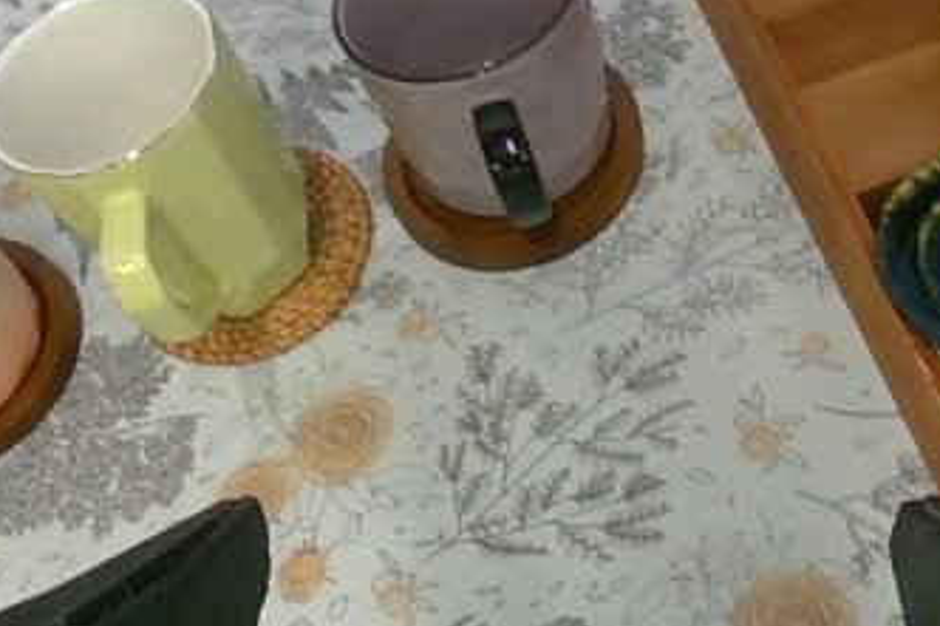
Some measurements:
**Question:** With x growing to the right, is centre_x minus the yellow cup's x less than zero?
**Answer:** no

**Question:** If the photo were rotated 360 degrees, which side would the yellow cup end up on, right or left?
**Answer:** left

